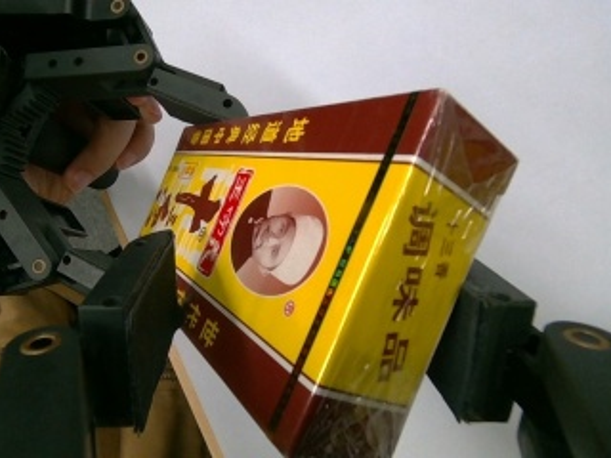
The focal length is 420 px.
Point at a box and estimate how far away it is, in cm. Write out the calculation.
Position in the image: (327, 203)
Edges: (240, 401), (370, 100)
Size in the image = √((370 - 240)² + (401 - 100)²) = 328 px
Real size ≈ 5.0 cm
Depth = focal length · real size / size in the image = 420 · 5.0 / 328 = 6.4 cm
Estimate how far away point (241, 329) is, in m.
0.069
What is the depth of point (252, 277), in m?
0.071
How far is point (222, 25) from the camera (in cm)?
35.9
